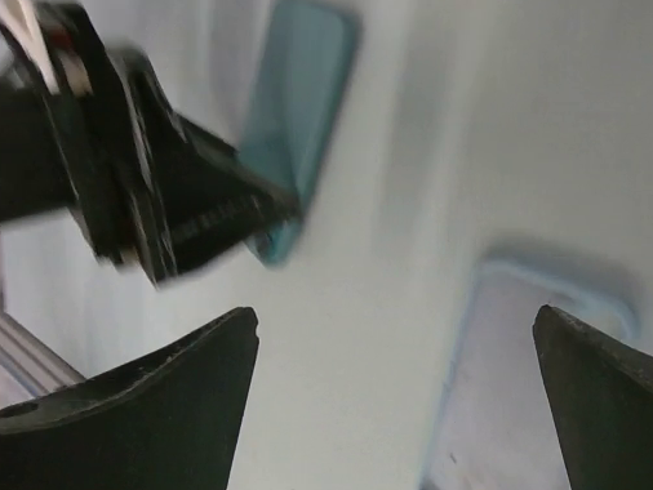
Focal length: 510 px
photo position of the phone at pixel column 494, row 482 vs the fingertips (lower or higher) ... Lower
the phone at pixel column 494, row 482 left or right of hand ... Right
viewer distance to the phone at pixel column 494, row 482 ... 258 mm
